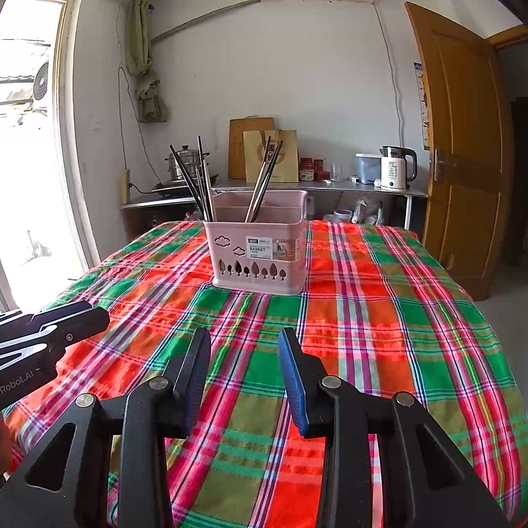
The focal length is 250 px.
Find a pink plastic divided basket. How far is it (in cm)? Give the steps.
Pixel: (260, 255)
Edges: (208, 242), (305, 242)
Span in the image = 305 - 208 = 97 px
Actual span ≈ 14.6 cm
Depth = focal length * actual span / span in the image = 250 * 14.6 / 97 = 37.6 cm
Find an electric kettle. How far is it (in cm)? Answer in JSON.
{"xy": [394, 156], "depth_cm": 100.3}
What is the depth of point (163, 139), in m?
1.669
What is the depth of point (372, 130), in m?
1.308
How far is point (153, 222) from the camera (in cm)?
161.7
